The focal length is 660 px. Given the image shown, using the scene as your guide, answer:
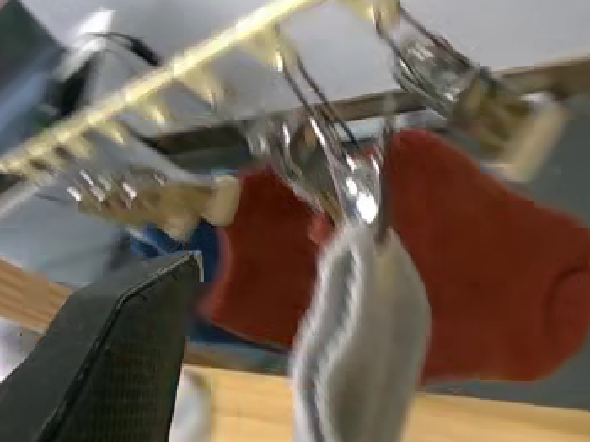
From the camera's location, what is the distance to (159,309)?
0.088m

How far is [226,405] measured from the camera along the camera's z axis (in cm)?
49.8

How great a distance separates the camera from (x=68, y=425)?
0.214ft

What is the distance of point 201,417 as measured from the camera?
0.507m

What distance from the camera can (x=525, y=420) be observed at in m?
0.332

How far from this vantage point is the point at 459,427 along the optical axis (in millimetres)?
356

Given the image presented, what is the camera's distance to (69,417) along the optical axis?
66mm
